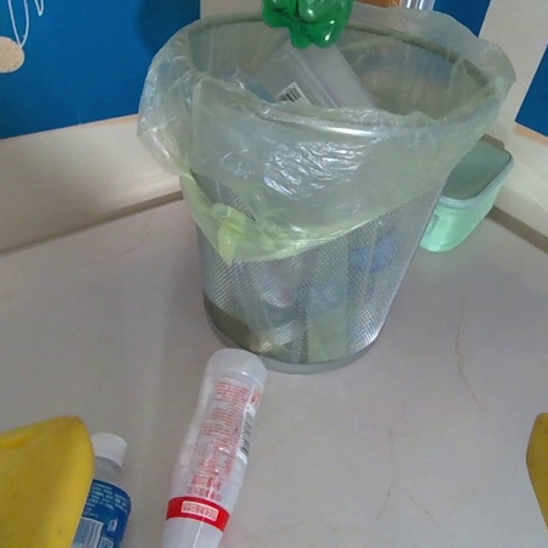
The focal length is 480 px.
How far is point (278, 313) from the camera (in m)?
0.435
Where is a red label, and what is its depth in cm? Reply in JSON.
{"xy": [211, 446], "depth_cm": 36.6}
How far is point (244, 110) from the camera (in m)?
0.294
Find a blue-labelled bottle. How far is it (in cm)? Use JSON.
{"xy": [100, 505], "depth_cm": 32.0}
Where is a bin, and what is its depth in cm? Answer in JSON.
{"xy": [313, 190], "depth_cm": 31.4}
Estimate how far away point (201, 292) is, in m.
0.563
